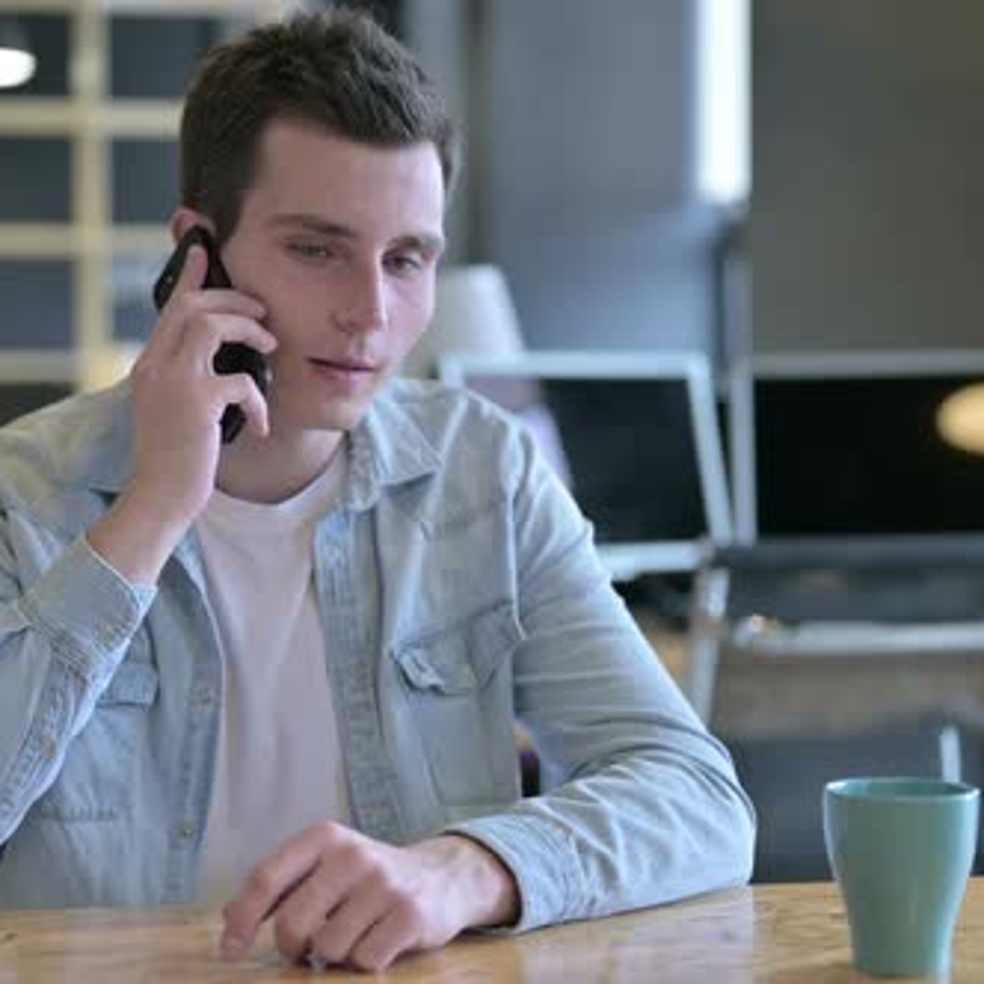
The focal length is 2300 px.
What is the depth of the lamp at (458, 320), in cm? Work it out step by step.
Edge pixels: (405, 368), (523, 336)
Real size ~ 24.5 cm
Size in the image = sqrt((523 - 405)**2 + (368 - 336)**2) = 122 px
Depth = focal length * real size / size in the image = 2300 * 24.5 / 122 = 461.9 cm
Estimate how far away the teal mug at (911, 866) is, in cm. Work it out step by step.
Edge pixels: (901, 778), (901, 978)
Real size ~ 10.3 cm
Size in the image = 978 - 778 = 200 px
Depth = focal length * real size / size in the image = 2300 * 10.3 / 200 = 118.5 cm
